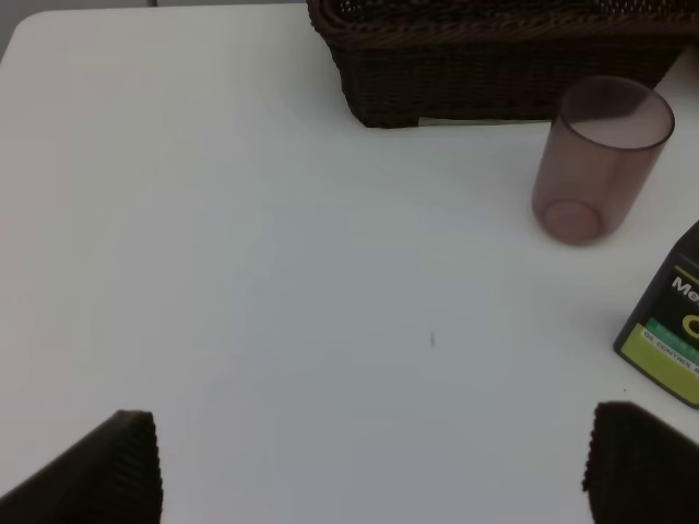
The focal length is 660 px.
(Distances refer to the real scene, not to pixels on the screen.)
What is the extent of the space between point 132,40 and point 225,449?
444 mm

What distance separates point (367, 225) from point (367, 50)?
0.421ft

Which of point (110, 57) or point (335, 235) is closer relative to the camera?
point (335, 235)

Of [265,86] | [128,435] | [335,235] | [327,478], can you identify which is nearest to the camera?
[128,435]

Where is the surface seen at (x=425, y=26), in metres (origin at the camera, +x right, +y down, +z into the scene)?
(0.054, -0.161, 0.469)

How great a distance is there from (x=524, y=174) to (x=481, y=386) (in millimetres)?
199

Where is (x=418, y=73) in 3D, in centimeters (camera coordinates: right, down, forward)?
(5.4, -14.0, 51.2)

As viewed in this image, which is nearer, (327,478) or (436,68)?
(327,478)

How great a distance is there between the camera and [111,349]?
0.424m

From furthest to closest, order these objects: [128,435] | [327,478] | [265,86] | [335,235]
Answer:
[265,86] > [335,235] > [327,478] > [128,435]

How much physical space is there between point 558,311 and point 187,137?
328 mm

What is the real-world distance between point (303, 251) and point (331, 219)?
3.7cm

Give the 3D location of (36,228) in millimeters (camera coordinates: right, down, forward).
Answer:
(-229, -20, 492)

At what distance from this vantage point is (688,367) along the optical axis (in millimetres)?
376

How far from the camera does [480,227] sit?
0.492m

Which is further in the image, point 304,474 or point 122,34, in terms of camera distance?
point 122,34

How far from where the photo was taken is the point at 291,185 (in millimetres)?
522

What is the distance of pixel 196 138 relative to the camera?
560 millimetres

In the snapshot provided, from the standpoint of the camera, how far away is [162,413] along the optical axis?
0.396m

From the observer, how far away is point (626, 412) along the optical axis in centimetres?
10.3

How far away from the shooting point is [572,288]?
45.5 cm

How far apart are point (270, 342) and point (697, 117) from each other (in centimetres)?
41.5

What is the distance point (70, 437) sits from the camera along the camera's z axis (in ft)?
1.269
